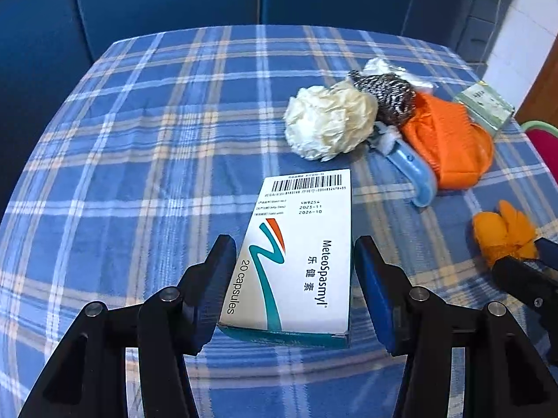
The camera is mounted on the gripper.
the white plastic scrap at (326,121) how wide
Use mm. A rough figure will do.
Approximately 44 millimetres.
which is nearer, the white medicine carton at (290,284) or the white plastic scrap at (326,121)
The white medicine carton is the nearer one.
